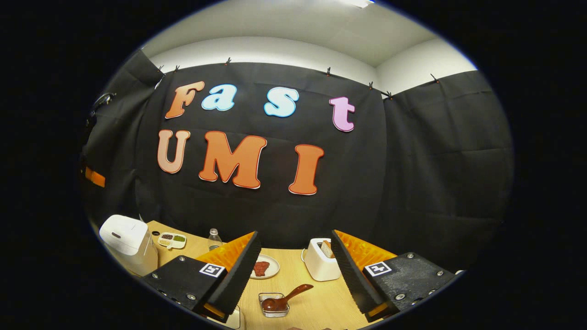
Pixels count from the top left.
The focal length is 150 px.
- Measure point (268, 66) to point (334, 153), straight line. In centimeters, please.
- around 87.2 cm
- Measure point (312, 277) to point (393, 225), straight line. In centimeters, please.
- around 59.1 cm
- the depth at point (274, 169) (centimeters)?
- around 77.4 cm
